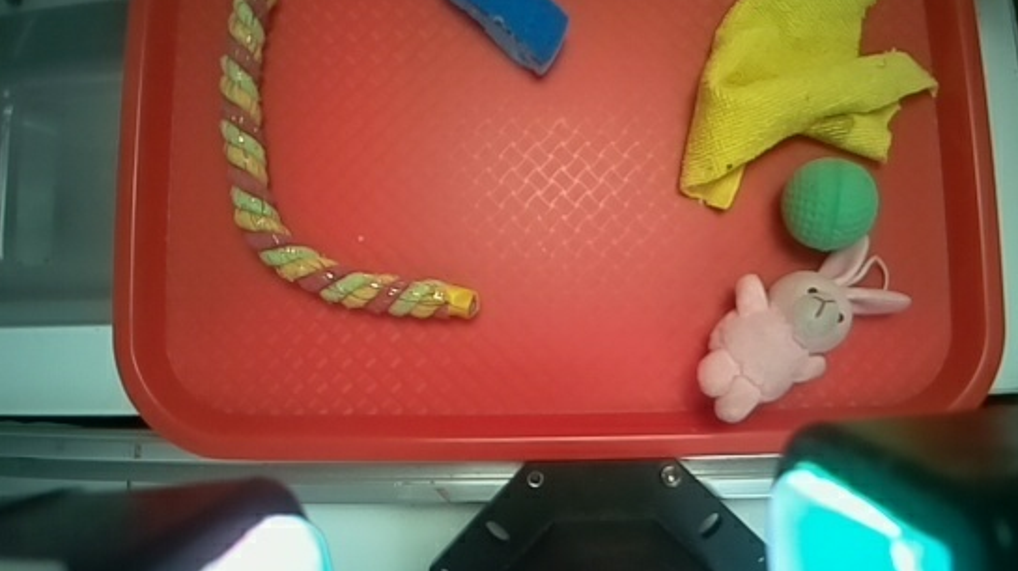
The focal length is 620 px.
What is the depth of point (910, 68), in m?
0.296
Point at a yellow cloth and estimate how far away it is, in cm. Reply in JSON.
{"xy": [802, 56], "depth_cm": 29.6}
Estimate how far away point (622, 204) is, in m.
0.296
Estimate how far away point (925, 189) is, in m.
0.302
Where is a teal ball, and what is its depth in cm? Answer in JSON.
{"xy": [832, 202], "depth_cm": 27.8}
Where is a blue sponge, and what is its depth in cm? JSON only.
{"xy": [501, 0], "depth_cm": 28.7}
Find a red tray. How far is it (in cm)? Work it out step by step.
Pixel: (546, 435)
Endpoints: (124, 151), (987, 151)
Apparent size = 987 − 124 = 863 px
Real size ≈ 41.7 cm
Distance = focal length × real size / apparent size = 620 × 41.7 / 863 = 30.0 cm
